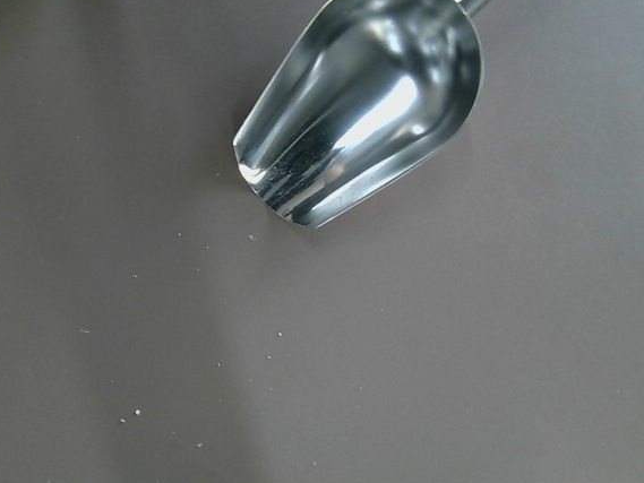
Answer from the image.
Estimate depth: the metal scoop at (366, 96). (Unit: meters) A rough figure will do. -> About 0.29 meters
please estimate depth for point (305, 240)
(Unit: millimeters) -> About 318 millimeters
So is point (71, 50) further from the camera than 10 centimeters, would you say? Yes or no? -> Yes
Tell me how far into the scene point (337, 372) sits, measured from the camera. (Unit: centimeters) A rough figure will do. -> About 33 centimeters
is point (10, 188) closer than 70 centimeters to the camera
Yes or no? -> Yes
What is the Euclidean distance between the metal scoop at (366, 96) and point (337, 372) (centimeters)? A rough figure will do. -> About 17 centimeters
